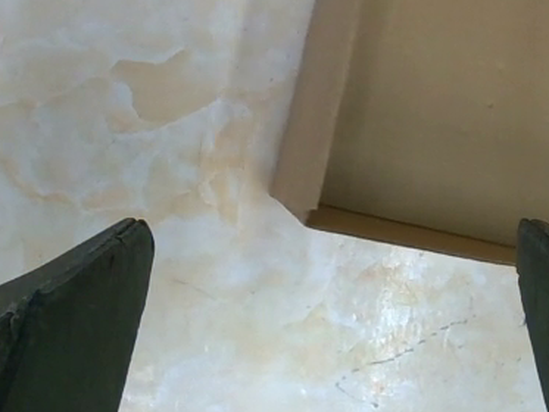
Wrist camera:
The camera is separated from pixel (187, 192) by 270 mm.
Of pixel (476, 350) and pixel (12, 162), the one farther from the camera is pixel (476, 350).
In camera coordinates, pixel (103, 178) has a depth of 264 mm.
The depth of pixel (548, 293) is 124 mm.
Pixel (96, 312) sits 121 mm from the camera.
